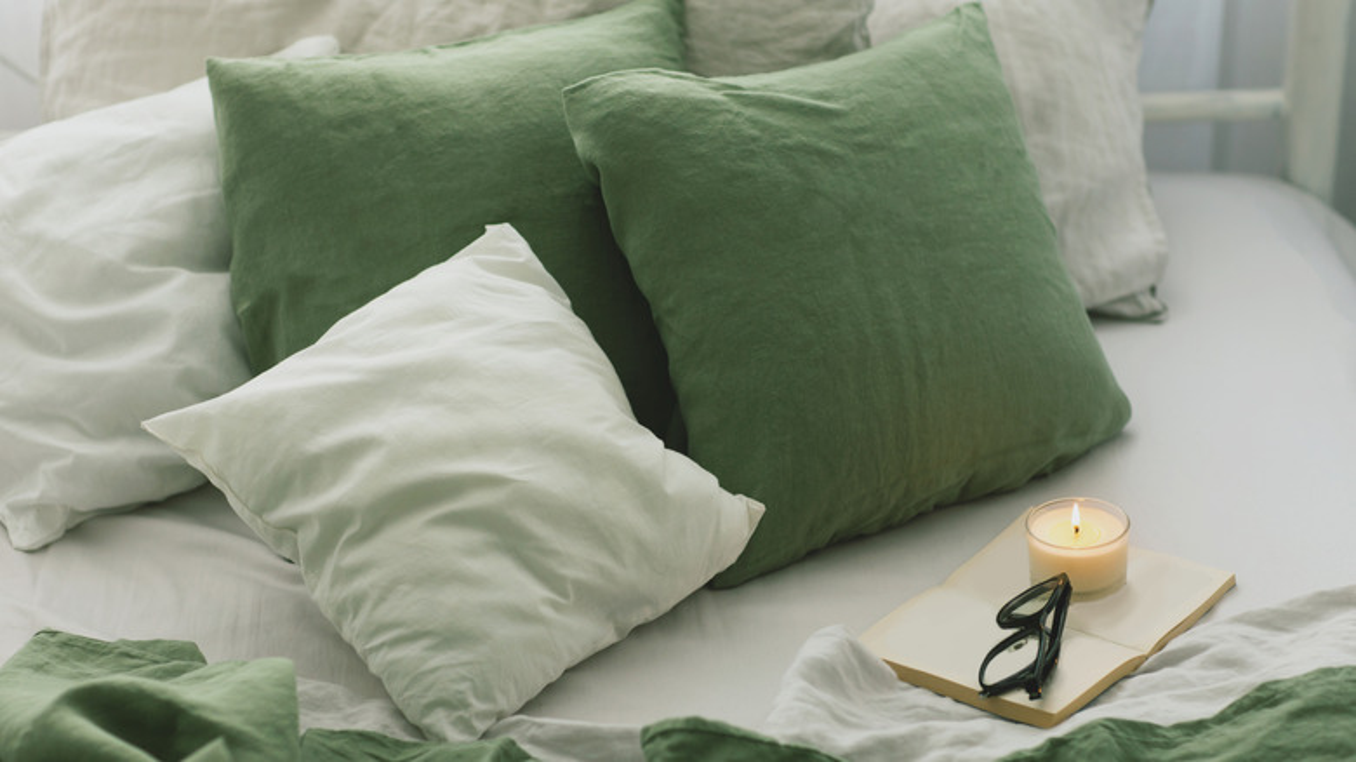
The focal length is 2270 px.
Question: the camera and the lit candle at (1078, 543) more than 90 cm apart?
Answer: yes

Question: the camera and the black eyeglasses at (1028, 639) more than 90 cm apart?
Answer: yes

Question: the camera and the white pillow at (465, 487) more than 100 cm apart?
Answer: yes

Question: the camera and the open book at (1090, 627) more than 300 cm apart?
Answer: no

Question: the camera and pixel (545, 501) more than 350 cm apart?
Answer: no

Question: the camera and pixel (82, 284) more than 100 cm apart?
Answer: yes

